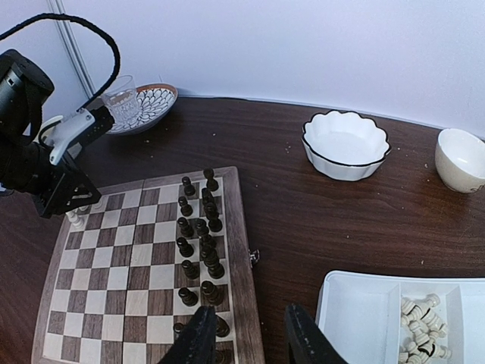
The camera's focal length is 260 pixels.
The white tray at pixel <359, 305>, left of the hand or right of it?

right

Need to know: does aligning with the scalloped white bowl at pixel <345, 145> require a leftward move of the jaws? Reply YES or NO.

NO

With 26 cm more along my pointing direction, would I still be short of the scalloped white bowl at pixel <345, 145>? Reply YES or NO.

YES

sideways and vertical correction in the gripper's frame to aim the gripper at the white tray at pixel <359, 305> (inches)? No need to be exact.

right by 5 in, down by 5 in

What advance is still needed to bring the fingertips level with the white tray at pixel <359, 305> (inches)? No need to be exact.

4 in

